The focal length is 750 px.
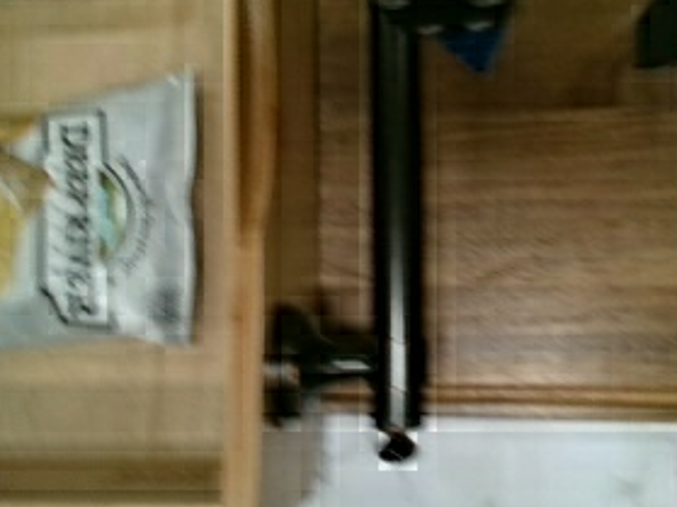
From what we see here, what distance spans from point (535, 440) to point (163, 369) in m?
0.185

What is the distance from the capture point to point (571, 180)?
1.154 feet

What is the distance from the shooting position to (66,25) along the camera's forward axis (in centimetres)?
39.3

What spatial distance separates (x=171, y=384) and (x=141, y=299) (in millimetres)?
48

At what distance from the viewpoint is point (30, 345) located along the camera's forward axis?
0.371m

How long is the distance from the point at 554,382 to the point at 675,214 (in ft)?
0.321

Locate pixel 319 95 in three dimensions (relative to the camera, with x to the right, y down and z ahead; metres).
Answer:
(-0.010, -0.080, 0.382)

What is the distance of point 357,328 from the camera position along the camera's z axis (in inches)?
14.61

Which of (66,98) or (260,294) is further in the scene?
(66,98)

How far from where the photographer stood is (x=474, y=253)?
1.184 ft

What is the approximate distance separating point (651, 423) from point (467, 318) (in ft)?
0.336

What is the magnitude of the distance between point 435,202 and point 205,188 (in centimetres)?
11.2

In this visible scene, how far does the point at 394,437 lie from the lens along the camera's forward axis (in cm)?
29.8

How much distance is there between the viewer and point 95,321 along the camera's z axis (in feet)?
1.149

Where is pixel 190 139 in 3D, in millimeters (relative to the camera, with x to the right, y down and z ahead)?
(-69, -53, 361)

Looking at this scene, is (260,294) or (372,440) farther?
(372,440)

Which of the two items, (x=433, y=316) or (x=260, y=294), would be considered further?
(x=433, y=316)

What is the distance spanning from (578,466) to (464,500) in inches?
2.32

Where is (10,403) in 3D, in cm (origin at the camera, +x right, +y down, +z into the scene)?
(-16.0, 7.4, 39.0)

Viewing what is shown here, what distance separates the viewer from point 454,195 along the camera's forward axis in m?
0.365

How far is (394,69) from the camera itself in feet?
0.996
